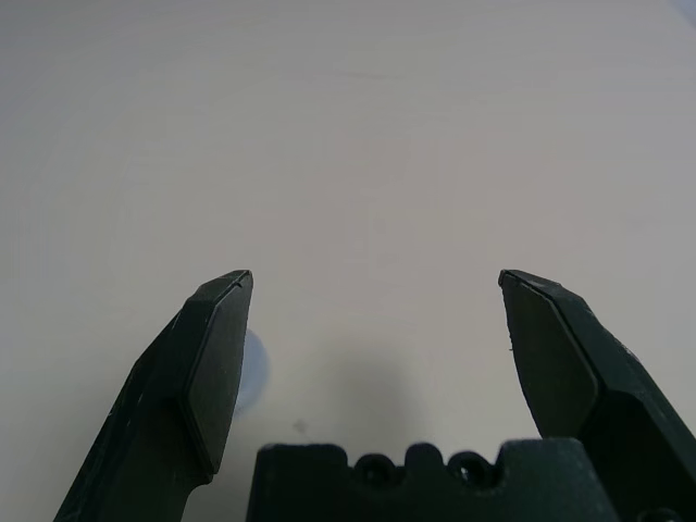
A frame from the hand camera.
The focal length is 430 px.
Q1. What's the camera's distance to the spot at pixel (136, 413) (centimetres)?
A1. Around 7.1 cm

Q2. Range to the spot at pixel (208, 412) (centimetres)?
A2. Around 8.5 cm

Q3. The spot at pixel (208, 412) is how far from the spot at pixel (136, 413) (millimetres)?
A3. Around 17 mm

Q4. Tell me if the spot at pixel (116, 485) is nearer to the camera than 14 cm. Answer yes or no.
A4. Yes

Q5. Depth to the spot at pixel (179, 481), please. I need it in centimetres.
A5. Around 8.0 cm

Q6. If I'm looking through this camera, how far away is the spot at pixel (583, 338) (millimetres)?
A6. Around 87 mm

